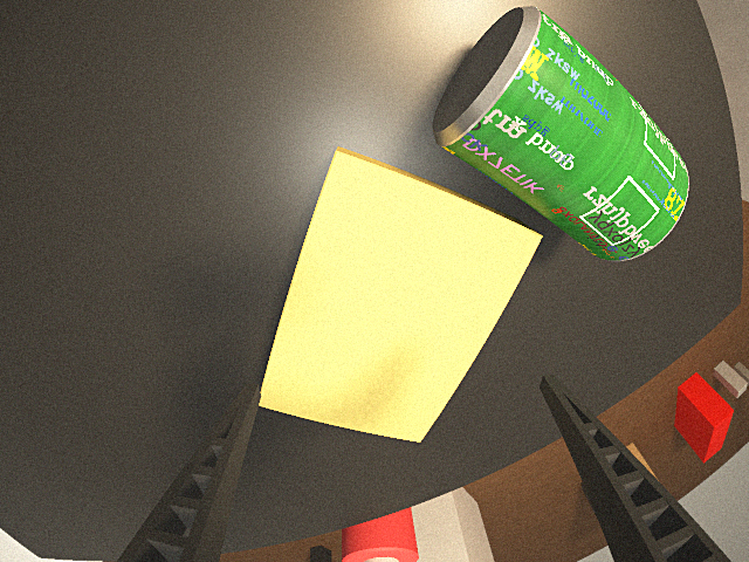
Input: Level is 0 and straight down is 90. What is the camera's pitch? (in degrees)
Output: 65
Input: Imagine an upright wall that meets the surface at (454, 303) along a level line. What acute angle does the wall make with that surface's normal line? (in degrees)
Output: 0
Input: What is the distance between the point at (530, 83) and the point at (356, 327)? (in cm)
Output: 14
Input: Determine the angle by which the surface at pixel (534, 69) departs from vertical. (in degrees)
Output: 88
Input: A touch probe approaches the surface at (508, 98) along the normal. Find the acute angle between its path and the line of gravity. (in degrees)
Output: 21
